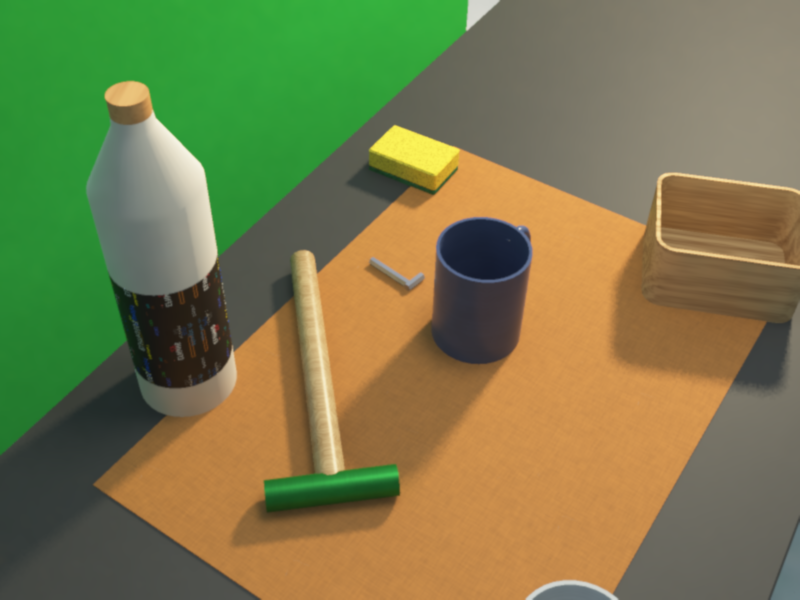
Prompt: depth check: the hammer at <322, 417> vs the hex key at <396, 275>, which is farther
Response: the hex key

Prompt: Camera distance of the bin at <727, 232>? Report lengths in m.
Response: 1.047 metres

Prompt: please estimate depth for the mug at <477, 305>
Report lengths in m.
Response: 0.867 metres

